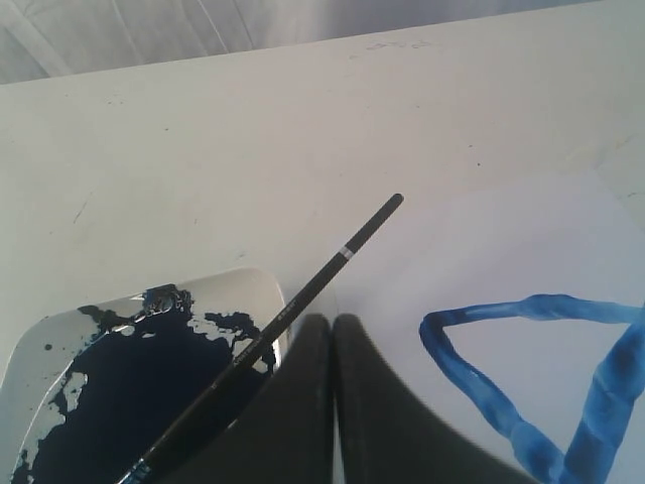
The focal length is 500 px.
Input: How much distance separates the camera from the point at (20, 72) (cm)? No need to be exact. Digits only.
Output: 96
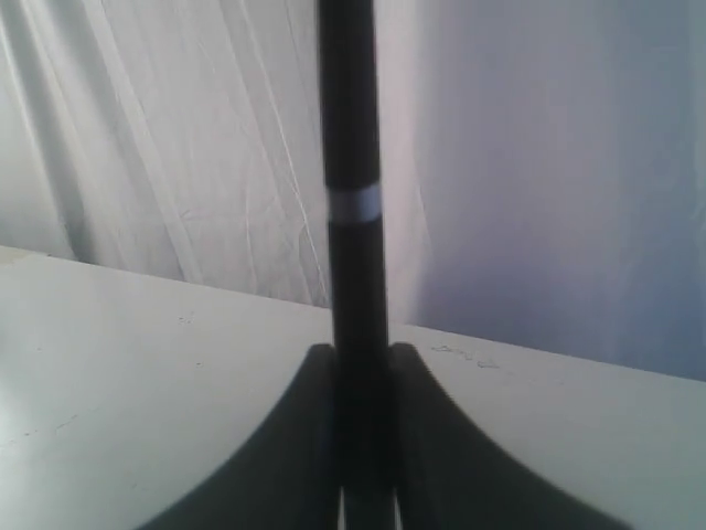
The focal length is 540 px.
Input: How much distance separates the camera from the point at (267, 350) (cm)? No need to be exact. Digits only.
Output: 58
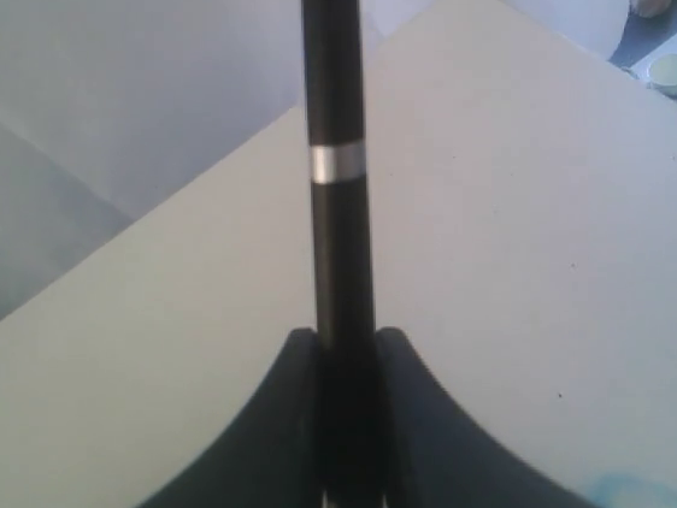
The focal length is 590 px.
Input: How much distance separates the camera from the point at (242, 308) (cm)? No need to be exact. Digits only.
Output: 32
